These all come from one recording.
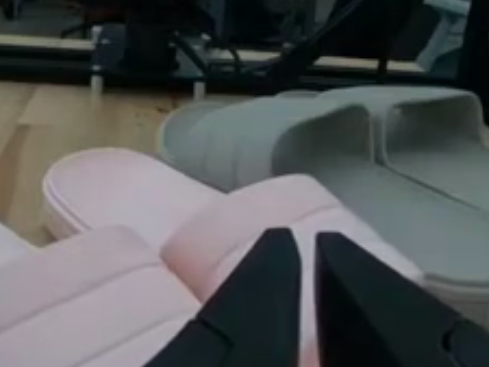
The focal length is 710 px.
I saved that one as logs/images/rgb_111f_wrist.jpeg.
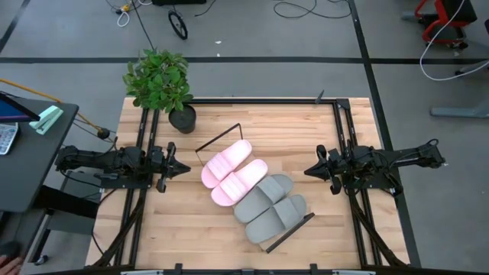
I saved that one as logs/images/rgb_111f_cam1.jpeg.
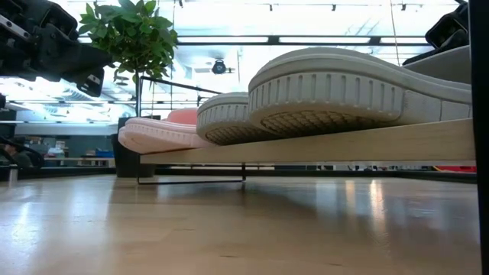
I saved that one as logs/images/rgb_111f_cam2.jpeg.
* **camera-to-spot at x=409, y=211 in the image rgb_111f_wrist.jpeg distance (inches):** 14.9
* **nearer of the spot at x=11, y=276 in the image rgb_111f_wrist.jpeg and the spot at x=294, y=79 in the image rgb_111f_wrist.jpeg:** spot at x=11, y=276 in the image rgb_111f_wrist.jpeg
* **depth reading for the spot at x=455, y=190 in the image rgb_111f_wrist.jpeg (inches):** 16.1
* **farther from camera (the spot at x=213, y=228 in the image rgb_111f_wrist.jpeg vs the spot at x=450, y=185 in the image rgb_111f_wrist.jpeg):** spot at x=450, y=185 in the image rgb_111f_wrist.jpeg
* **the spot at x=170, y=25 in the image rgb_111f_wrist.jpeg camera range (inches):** 29.4
